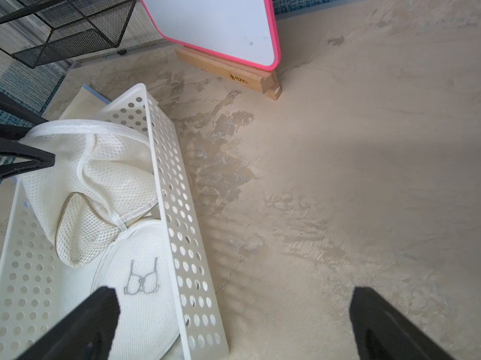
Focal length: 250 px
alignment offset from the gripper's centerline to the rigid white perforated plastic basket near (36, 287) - 25.6cm left / 19.2cm down
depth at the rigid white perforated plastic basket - 32.2cm
